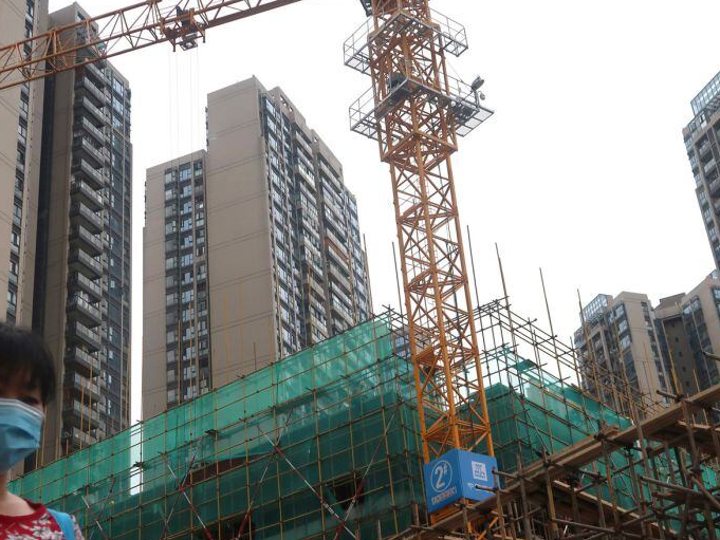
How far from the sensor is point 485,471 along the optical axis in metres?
22.2

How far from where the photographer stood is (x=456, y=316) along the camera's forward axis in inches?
1116

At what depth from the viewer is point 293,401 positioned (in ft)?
88.9

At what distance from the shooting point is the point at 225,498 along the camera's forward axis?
27.0 meters

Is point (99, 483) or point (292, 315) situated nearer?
point (99, 483)

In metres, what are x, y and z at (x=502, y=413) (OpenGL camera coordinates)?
(3.29, -3.31, -26.28)

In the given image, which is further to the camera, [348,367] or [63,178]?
[63,178]

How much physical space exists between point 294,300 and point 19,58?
1890cm

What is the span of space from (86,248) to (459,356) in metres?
32.9

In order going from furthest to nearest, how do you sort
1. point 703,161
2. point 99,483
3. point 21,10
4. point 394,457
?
point 703,161 > point 21,10 > point 99,483 > point 394,457

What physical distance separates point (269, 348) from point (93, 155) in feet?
47.3

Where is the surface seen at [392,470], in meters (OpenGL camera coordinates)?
(0.71, -4.37, -24.78)

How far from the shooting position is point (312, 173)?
71.5 metres

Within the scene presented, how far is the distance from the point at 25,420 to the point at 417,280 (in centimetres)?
2621

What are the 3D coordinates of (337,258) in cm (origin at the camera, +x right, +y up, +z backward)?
(-139, 72, -7120)

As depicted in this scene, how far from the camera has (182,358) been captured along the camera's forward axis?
62.1 meters

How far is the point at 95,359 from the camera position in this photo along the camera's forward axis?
54438 millimetres

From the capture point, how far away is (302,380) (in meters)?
27.5

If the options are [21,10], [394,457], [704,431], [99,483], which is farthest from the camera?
[21,10]

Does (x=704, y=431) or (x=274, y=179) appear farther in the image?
(x=274, y=179)

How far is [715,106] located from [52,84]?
134 feet

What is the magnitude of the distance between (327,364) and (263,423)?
2146mm

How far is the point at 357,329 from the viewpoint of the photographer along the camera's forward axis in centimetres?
2765
